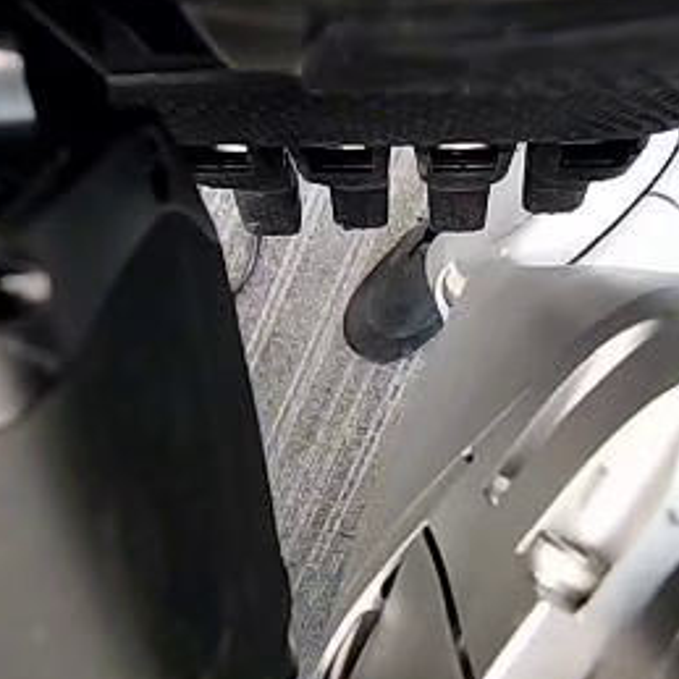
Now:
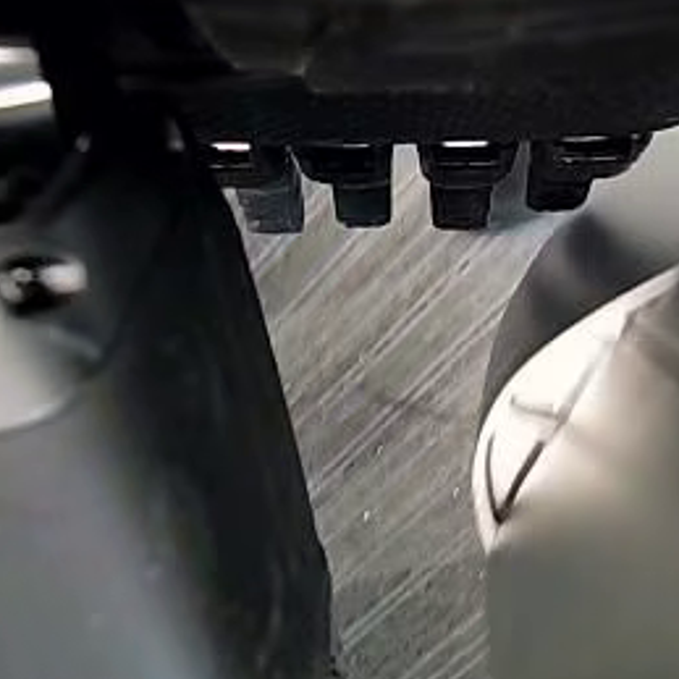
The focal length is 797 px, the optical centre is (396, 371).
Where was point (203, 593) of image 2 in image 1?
on the gripper
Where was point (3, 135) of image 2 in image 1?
on the gripper
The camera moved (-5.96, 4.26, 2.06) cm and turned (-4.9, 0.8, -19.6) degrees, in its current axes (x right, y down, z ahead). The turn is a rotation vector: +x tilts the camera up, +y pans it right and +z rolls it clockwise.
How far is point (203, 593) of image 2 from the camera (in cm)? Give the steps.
Same point in image 1: it moves with the camera, so can't triangulate
Depth ~ 5.4 cm
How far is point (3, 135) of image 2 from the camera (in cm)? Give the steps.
Same point in image 1: it moves with the camera, so can't triangulate
Depth ~ 4.8 cm
